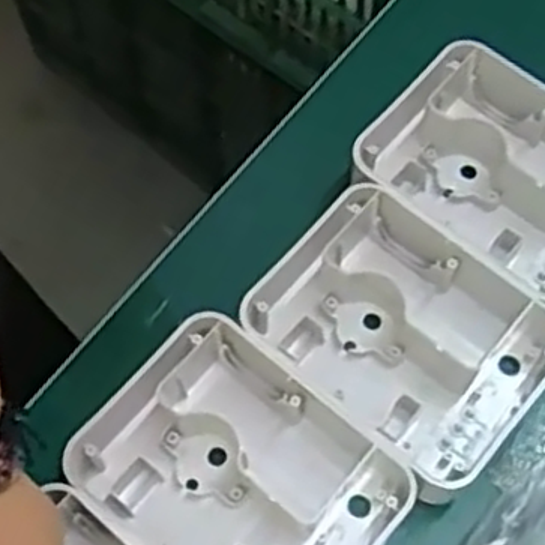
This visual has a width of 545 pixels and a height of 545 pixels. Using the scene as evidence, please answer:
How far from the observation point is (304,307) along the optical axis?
476mm

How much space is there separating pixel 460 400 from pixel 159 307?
0.156m

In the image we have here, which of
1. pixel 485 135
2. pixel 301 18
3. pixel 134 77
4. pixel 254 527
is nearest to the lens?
pixel 254 527

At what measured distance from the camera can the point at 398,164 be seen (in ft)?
1.657

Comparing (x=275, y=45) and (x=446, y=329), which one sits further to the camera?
(x=275, y=45)

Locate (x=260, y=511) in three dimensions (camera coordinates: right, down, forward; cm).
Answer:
(-0.5, 10.7, 44.0)

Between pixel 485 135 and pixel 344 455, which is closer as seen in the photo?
pixel 344 455

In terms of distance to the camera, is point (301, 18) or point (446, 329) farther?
point (301, 18)

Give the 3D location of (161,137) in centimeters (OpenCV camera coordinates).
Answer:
(-15.3, -18.6, 134.8)

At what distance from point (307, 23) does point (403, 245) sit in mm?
429

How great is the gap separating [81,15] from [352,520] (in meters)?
0.946

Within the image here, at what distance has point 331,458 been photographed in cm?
44.3

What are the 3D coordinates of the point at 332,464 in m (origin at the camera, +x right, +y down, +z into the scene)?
(0.027, 0.086, 0.442)

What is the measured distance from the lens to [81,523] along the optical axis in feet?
1.419

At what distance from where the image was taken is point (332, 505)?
17.22 inches

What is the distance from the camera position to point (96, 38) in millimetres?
1252

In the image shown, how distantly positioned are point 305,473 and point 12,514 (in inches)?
5.66

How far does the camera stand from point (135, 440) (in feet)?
1.468

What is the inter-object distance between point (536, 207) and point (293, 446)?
0.170 metres

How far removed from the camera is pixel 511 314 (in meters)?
0.460

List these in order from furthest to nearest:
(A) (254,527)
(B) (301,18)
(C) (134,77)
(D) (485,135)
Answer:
(C) (134,77), (B) (301,18), (D) (485,135), (A) (254,527)

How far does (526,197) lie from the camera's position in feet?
1.600

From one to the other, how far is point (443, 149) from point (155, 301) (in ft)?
0.548
